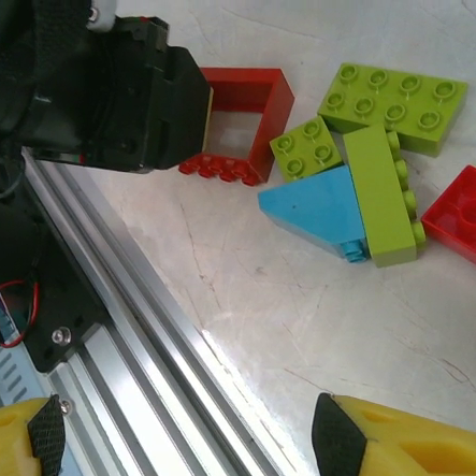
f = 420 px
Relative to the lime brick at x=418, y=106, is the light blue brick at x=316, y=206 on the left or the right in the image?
Left
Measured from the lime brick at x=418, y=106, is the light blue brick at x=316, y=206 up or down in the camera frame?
Down
